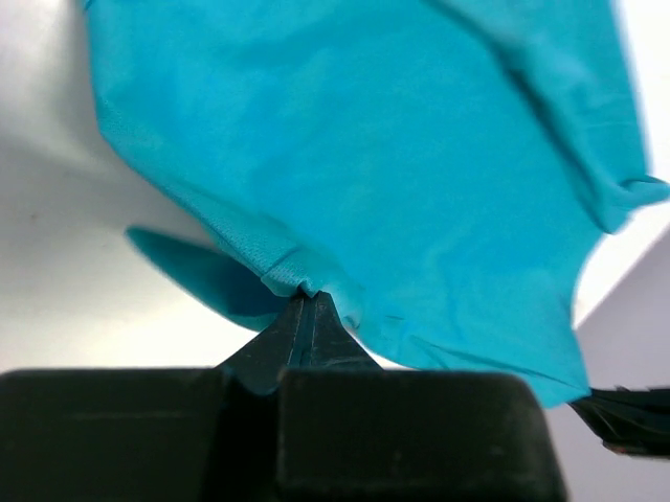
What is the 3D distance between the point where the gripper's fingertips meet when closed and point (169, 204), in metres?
0.11

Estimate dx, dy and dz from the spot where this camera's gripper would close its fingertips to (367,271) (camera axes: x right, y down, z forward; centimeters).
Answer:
(3.8, -0.4, 17.5)

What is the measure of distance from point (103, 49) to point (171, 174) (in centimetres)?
5.5

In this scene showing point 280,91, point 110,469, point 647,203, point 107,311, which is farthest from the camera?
point 647,203

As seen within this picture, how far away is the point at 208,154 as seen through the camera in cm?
20.6

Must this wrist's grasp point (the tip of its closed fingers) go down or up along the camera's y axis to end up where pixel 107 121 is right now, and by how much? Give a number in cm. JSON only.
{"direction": "up", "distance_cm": 7.2}

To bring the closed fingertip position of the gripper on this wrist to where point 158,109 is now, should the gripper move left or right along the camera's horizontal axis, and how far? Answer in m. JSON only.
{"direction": "left", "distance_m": 0.069}

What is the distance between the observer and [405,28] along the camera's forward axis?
223 millimetres

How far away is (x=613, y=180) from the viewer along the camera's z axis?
1.429 feet

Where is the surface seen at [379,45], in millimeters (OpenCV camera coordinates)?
(28, -114, 221)

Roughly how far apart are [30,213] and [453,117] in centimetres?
25.2

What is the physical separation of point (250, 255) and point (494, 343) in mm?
355

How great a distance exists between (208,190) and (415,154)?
0.15 metres

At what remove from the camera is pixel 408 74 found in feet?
0.79

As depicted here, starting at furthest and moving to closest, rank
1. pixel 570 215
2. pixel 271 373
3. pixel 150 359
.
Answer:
pixel 570 215 > pixel 150 359 > pixel 271 373

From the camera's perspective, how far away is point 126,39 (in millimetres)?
158

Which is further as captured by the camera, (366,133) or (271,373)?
(366,133)

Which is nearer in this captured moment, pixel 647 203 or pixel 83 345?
pixel 83 345

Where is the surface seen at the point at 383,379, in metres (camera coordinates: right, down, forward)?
(0.005, 0.010, 0.034)

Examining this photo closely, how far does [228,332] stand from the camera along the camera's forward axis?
288mm

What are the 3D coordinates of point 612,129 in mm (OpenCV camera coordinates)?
(268, -118, 381)

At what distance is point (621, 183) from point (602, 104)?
0.14 meters

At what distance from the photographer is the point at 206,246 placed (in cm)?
23.8

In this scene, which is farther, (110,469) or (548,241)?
(548,241)

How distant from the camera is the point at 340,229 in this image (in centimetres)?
28.4

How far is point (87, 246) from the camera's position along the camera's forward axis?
8.03 inches

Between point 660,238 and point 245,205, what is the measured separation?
0.77 m
